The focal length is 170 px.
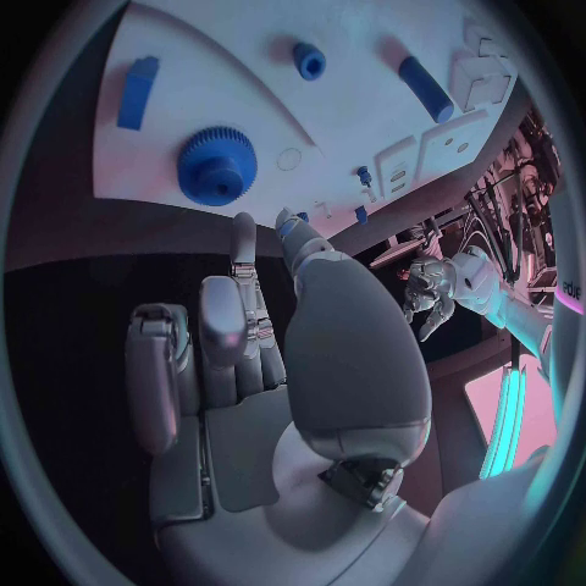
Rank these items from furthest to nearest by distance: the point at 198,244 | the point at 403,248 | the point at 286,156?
the point at 403,248 → the point at 198,244 → the point at 286,156

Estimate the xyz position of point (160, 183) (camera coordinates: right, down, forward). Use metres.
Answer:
(-0.098, -0.067, 0.092)

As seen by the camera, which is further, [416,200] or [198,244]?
[416,200]

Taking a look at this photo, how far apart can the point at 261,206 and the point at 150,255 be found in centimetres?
15.1

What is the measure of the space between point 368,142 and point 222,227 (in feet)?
0.607

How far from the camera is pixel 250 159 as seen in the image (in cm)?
10.0

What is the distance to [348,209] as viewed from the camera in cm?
25.3

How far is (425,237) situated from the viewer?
1.192 meters

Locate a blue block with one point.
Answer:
(137, 93)

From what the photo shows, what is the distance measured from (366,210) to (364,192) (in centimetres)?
7.2

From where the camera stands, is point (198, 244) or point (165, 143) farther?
point (198, 244)

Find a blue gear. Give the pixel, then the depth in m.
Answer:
[217, 165], 0.088 m

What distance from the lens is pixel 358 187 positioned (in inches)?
7.79

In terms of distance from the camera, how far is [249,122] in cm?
8.4

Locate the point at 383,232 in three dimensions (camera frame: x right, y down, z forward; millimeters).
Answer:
(320, -162, 485)

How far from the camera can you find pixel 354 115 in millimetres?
90

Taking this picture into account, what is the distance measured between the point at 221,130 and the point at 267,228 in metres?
0.164

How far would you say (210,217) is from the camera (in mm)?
169

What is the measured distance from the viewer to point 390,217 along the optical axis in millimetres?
366
